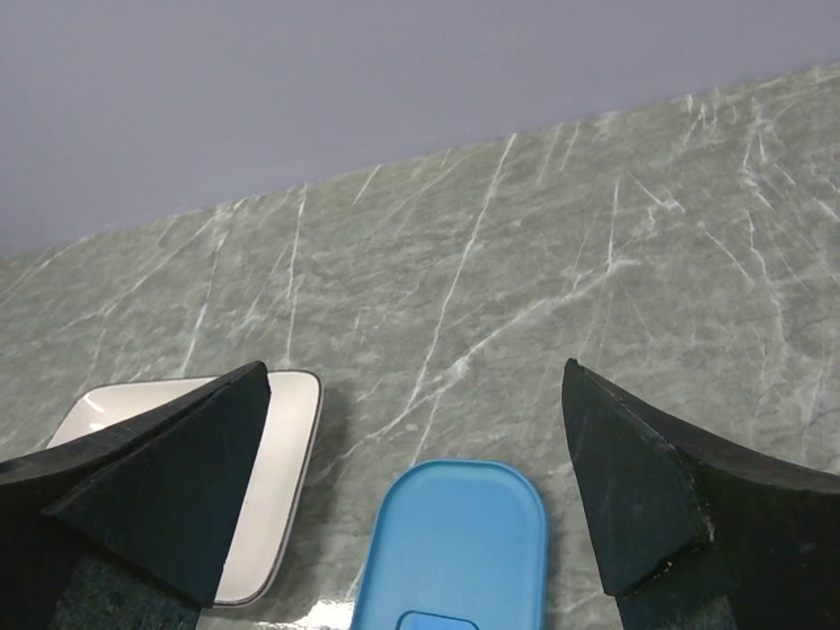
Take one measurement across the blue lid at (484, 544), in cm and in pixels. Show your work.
Physical size ≈ 10.3 cm
Edge pixels: (370, 544), (546, 544)
Apparent size = 546 - 370 = 176 px
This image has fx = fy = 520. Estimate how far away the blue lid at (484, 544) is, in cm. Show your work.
Depth = focal length × physical size / apparent size = 520 × 10.3 / 176 = 30.4 cm
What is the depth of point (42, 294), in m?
0.642
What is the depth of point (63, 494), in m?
0.068
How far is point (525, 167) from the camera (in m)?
0.481
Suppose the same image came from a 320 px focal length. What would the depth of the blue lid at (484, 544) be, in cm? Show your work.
Depth = focal length × physical size / apparent size = 320 × 10.3 / 176 = 18.7 cm
